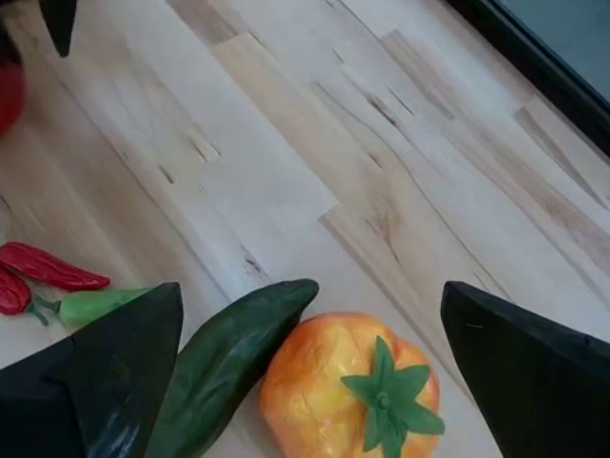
In the camera's image, would moving the orange pepper @ (352, 381) straight to the right head it toward the dark green cucumber?
Answer:
No
After img = np.fliplr(img), which side of the orange pepper @ (352, 381) is the dark green cucumber on, right or left?
Answer:
Right
